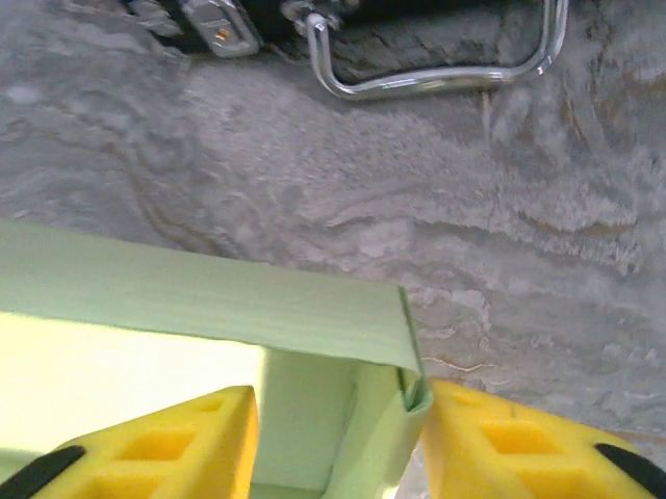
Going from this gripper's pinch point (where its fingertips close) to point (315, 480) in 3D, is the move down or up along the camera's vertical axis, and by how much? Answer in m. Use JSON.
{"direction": "down", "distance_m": 0.051}

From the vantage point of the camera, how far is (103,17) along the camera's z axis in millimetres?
268

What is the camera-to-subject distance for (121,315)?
8.0 centimetres

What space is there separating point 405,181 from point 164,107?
0.488 feet

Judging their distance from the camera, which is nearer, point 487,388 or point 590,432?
point 590,432

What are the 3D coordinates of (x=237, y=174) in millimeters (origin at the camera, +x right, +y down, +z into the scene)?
(-49, -39, 207)

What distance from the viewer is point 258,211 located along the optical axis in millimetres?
198

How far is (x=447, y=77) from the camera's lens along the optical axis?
17.4cm

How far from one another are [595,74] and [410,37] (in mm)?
82

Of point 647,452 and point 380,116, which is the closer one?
point 647,452

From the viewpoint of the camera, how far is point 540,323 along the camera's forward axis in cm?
15.1

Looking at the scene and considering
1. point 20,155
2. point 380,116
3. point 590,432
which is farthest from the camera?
point 20,155

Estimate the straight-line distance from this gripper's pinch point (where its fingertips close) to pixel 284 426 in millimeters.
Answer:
62

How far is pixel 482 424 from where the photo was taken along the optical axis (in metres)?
0.070

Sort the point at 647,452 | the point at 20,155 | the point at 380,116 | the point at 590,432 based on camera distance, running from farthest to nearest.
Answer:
the point at 20,155 → the point at 380,116 → the point at 647,452 → the point at 590,432

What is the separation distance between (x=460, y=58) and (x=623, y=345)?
0.137 meters

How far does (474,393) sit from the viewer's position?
0.273ft

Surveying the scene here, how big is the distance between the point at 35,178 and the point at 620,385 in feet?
1.051

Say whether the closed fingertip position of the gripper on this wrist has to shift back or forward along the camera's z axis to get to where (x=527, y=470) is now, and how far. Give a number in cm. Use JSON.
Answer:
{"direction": "back", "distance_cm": 3.5}

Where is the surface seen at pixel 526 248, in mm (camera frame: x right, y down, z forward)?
(75, 0, 158)

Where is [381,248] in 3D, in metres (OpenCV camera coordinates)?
(0.020, 0.000, 0.176)

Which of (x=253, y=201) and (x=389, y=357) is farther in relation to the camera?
(x=253, y=201)

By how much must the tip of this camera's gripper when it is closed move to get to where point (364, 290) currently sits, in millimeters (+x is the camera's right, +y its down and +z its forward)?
(7, -24, 17)

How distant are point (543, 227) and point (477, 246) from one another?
2.6 centimetres

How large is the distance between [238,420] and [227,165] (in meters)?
0.155

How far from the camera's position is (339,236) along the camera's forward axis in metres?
0.183

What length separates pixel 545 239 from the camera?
6.18 inches
